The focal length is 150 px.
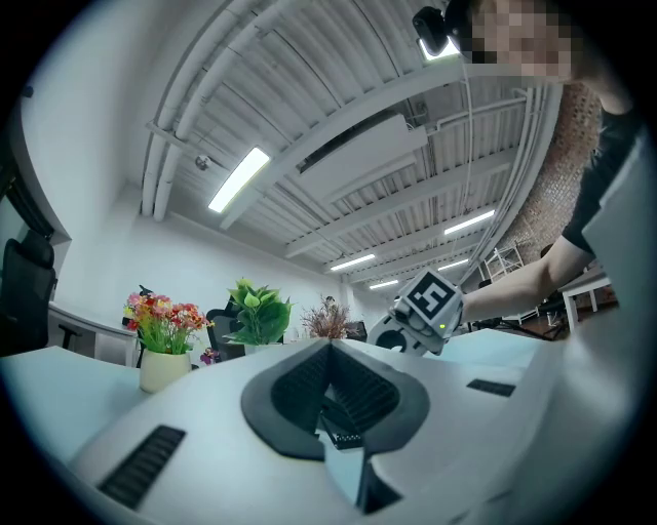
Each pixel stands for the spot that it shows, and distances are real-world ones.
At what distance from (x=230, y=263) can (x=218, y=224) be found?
3.064 feet

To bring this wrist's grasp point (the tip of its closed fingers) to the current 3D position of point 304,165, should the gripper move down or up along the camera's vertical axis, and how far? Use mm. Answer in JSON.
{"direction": "up", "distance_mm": 1612}

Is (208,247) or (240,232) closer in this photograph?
(208,247)

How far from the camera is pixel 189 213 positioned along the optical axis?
2.481 meters

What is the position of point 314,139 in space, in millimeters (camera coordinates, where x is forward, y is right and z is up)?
(1675, -180, 1557)

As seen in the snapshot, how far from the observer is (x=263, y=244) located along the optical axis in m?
3.946

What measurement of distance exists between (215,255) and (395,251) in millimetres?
5098

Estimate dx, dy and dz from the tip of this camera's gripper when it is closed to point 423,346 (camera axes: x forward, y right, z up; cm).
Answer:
(8.5, 13.4, -7.4)

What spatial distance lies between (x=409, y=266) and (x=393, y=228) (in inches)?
79.00

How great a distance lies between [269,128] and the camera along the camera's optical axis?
1.731 m

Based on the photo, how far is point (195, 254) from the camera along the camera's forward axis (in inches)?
99.43

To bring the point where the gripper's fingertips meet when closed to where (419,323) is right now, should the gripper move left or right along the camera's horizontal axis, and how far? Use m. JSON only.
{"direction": "right", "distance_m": 0.128}

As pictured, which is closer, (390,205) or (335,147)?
(335,147)

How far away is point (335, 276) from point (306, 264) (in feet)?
5.518

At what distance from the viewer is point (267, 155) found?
149.9 centimetres

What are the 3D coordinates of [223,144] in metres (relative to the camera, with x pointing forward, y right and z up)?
(1.755, -1.610, 1.803)

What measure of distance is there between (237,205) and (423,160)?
11.691 ft

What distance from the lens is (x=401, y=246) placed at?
4.747 meters

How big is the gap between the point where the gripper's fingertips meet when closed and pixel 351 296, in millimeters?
6150

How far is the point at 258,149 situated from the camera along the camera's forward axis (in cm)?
140.2

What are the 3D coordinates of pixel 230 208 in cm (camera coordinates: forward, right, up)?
(277.8, -201.2, 109.0)

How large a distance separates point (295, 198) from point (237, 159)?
131.3cm

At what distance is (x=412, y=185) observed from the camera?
288.6cm

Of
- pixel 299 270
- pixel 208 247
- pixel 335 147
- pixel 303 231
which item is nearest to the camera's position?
pixel 335 147

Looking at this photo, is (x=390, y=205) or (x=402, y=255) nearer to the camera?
(x=390, y=205)

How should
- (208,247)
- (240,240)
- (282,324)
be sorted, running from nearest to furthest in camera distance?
(282,324)
(208,247)
(240,240)

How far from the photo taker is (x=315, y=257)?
5586 mm
